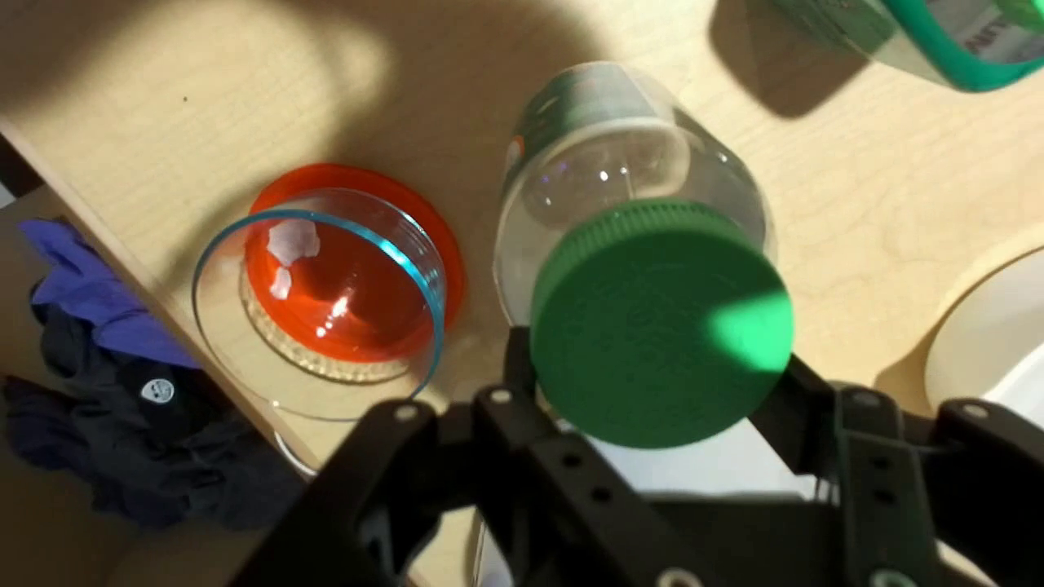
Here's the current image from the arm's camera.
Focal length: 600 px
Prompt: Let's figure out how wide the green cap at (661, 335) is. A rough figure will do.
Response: Around 55 millimetres across.

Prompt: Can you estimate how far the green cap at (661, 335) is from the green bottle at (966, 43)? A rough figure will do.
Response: Around 145 millimetres.

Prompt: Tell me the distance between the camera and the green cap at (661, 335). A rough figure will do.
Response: Looks like 129 millimetres.

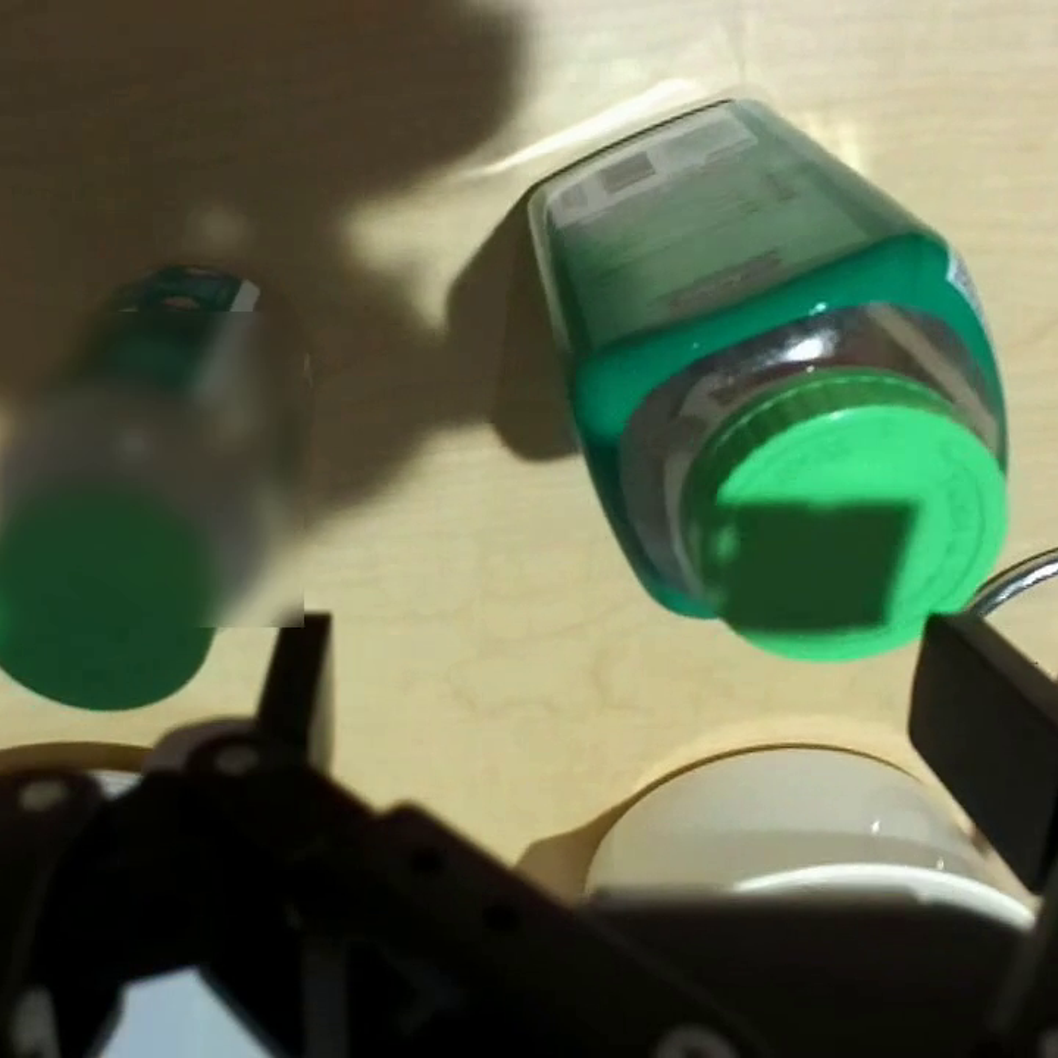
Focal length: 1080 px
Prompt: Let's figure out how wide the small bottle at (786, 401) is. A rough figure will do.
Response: Around 85 millimetres across.

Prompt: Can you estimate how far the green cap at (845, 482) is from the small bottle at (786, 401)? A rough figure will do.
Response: Around 19 millimetres.

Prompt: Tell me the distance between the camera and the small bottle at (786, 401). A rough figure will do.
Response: Looks like 206 millimetres.

